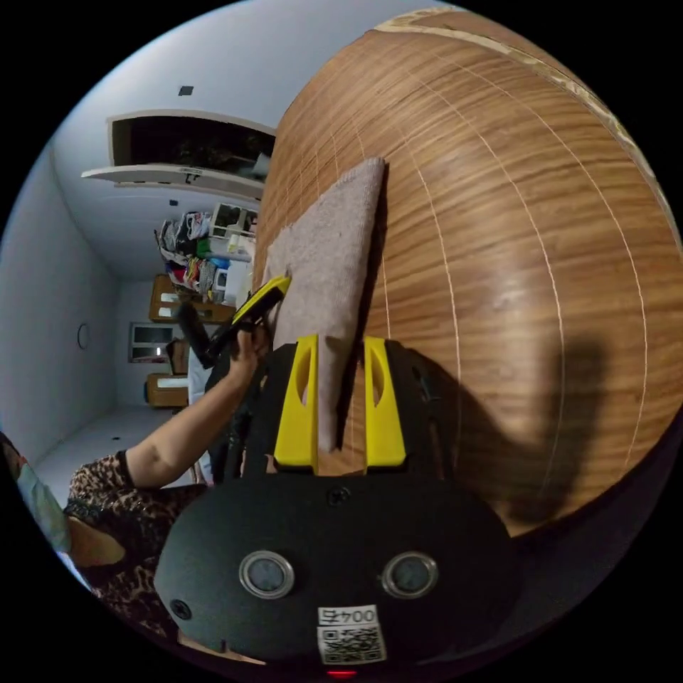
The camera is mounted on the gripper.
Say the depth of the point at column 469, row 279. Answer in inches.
Its depth is about 6.1 inches.
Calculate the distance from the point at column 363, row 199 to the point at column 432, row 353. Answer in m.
~0.222 meters
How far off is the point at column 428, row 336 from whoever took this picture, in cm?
The camera is 19.0 centimeters from the point at column 428, row 336.
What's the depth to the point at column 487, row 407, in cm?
The depth is 14.0 centimeters.
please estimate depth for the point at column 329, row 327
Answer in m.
0.268 meters from the camera.
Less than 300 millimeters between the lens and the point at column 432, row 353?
Yes
